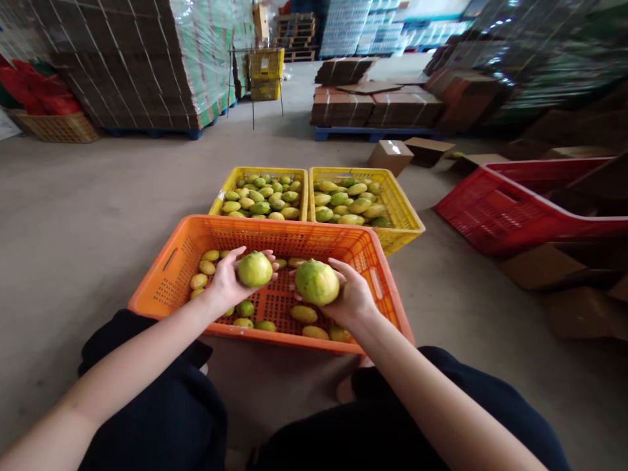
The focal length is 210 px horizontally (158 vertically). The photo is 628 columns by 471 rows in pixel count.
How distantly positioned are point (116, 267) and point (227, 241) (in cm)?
53.6

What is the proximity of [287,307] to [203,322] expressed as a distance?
21.08 inches

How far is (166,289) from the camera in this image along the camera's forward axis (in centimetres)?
51.9

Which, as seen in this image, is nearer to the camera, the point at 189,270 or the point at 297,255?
the point at 189,270

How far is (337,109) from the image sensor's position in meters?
1.64

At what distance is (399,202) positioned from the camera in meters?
0.97

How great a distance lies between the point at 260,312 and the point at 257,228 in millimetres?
391

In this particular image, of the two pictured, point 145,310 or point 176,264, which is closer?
point 145,310

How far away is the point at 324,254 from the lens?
2.863 feet

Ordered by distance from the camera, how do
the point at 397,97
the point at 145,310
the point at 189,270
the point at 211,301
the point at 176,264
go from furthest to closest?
the point at 397,97 → the point at 189,270 → the point at 176,264 → the point at 145,310 → the point at 211,301

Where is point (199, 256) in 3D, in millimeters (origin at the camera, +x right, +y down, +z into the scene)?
(-433, 113, 725)

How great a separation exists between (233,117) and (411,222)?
231.1cm

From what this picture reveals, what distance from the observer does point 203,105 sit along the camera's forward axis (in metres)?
1.46

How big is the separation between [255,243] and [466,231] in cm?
108.2

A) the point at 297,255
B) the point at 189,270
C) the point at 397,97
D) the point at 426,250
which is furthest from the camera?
the point at 397,97

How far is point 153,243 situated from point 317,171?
900 millimetres

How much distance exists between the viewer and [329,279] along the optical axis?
0.30 metres

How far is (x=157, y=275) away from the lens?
463mm

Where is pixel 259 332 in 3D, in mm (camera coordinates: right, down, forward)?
(-107, 262, 416)

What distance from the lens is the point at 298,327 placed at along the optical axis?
720 mm

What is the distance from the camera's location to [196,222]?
2.020 ft

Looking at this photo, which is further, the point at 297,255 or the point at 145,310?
the point at 297,255

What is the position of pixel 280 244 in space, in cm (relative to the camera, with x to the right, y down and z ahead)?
(-12.0, 4.3, 77.2)
